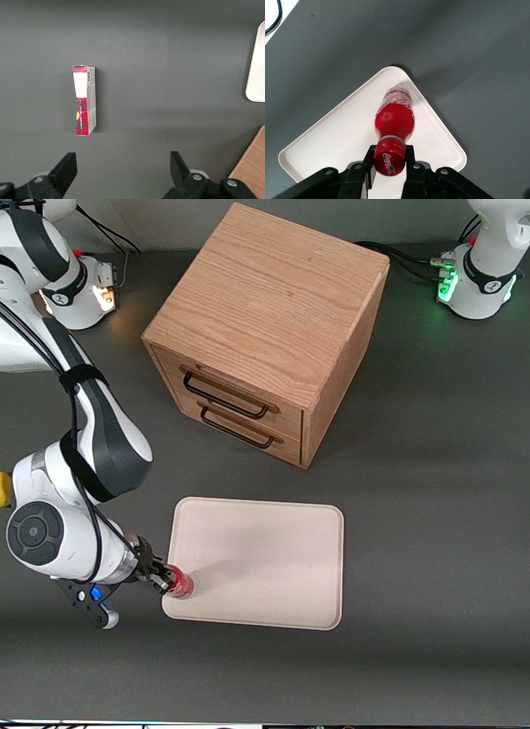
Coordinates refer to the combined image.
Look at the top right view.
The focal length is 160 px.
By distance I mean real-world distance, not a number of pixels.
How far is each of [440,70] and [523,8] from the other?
162 mm

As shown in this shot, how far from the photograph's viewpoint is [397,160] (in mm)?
120

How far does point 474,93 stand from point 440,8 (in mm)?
163

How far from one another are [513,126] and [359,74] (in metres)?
0.32

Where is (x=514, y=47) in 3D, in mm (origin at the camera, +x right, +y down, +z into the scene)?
(199, -90, 272)

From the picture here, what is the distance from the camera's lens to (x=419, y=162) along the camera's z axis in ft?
0.40

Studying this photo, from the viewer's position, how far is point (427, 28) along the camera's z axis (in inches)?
10.93

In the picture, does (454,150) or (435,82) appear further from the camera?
(454,150)

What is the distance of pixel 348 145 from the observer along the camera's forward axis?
13.77 inches

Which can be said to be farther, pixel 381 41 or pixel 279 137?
pixel 279 137

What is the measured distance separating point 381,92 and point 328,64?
11.7cm

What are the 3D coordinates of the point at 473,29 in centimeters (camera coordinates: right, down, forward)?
(12.8, -12.0, 27.2)

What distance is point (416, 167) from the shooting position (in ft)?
0.35

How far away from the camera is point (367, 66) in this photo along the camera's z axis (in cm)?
30.4

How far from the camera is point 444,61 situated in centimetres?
28.9

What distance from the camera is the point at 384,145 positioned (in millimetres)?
124

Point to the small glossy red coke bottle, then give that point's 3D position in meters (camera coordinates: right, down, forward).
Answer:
[393,118], at (-0.006, 0.019, 0.167)

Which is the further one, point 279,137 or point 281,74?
point 279,137
